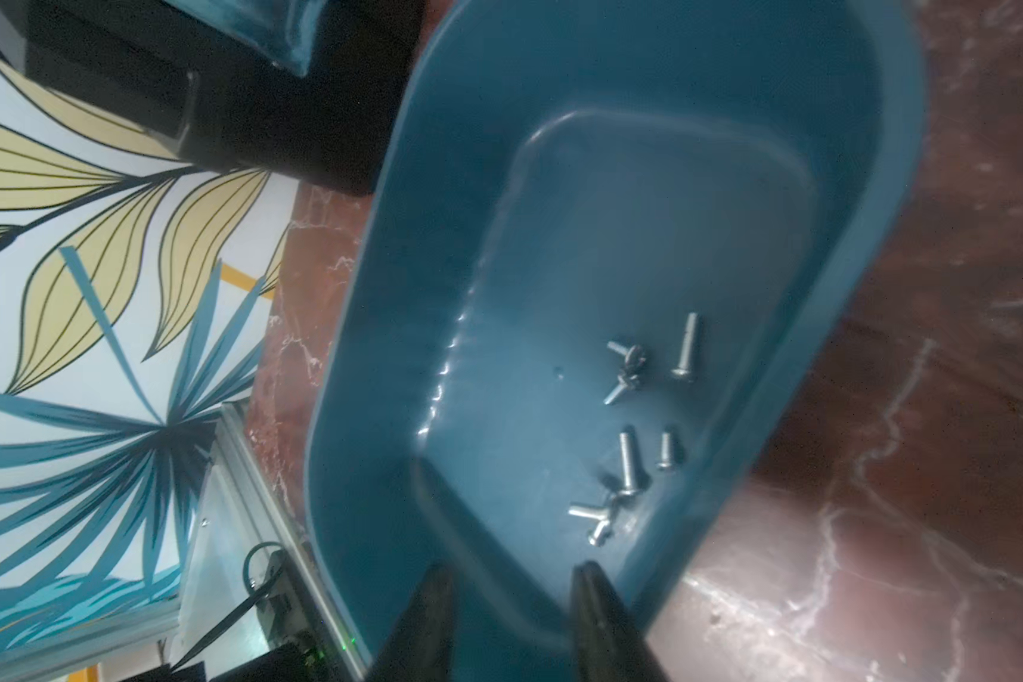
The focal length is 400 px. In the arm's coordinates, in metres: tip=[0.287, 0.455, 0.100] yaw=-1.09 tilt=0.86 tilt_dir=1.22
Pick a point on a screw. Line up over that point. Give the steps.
Screw: pixel (682, 371)
Going straight down, the gripper lands at: (642, 514)
Error right in the picture ≈ 0.019 m
Error up in the picture ≈ 0.052 m
Picture right, in the arm's axes = (cos(yaw), sin(yaw)) = (cos(-1.09), sin(-1.09)) = (0.462, -0.887)
Picture up, in the arm's axes = (-sin(yaw), cos(yaw)) = (0.887, 0.462)
Move = error right × picture right + error up × picture up = 0.019 × (0.462, -0.887) + 0.052 × (0.887, 0.462) = (0.055, 0.007) m
New position = tip + move = (0.287, 0.455) + (0.055, 0.007) = (0.342, 0.462) m
Distance to move = √(0.055² + 0.007²) = 0.055 m
Lined up before the move (within 0.02 m)? 0.055 ≥ 0.02, so no
